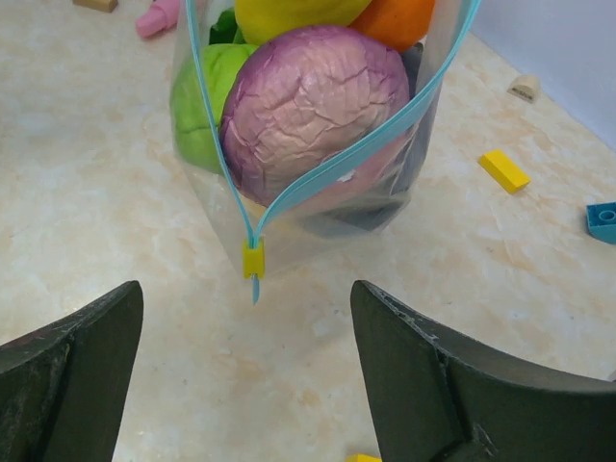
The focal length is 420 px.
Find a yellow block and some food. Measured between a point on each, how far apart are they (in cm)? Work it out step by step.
Yellow block: pixel (497, 164), depth ≈ 44.4 cm
Food: pixel (298, 115), depth ≈ 14.2 cm
Gap across the image ≈ 24.5 cm
Depth gap = 44.4 - 14.2 = 30.2 cm
Distance = √(gap across the image² + depth gap²) = √(24.5² + 30.2²) = 38.9 cm
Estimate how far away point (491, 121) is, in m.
0.50
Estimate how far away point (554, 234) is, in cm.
41.5
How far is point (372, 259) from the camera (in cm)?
37.0
